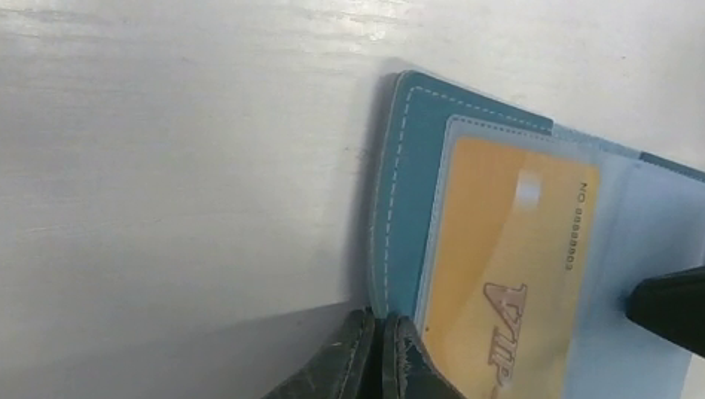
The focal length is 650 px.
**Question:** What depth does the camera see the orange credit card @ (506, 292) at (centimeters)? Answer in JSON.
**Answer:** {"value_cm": 17.4}

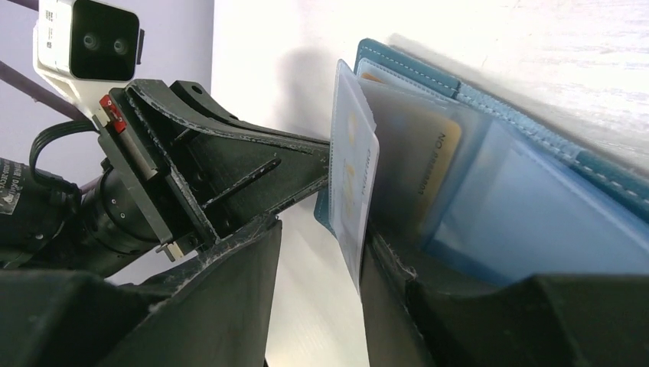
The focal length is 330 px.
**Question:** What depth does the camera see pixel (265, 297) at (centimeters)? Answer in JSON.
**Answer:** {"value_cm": 11.6}

